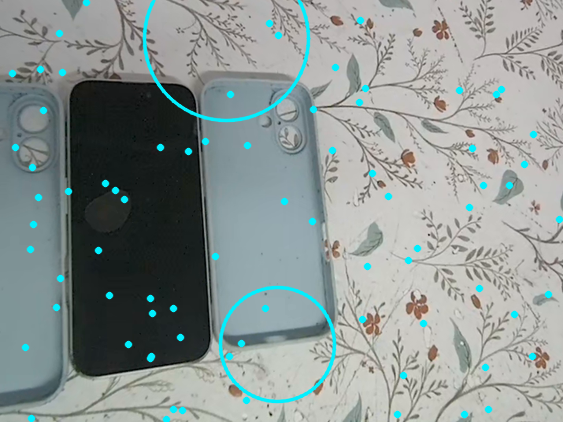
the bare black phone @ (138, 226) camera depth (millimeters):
283
